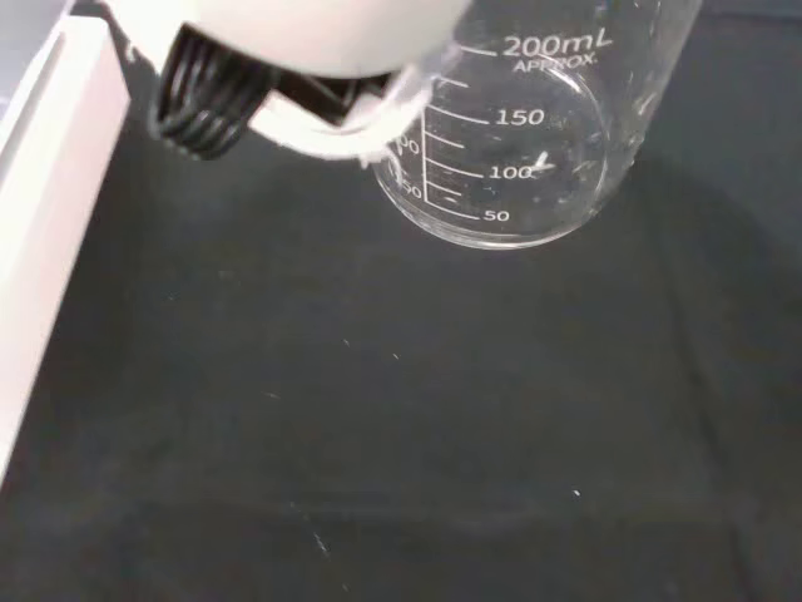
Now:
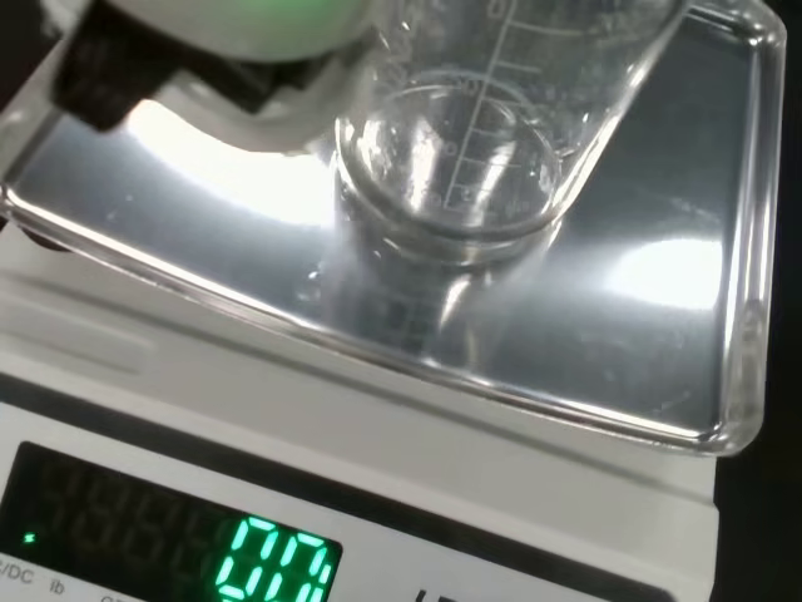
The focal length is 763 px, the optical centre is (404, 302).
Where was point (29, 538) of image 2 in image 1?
out of view
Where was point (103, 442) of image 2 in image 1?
out of view
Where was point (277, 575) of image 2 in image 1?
out of view
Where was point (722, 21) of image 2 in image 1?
out of view
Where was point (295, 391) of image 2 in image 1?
out of view
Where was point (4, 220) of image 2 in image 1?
out of view
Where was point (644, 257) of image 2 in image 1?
out of view
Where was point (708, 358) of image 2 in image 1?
out of view
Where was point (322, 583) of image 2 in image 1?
out of view
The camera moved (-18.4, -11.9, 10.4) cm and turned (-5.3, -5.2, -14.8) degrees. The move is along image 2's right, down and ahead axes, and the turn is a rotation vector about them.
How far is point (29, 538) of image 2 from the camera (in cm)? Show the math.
Same point in image 1: out of view, so can't triangulate
Depth ≈ 17.5 cm
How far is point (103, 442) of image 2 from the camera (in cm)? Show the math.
Same point in image 1: out of view, so can't triangulate
Depth ≈ 17.5 cm
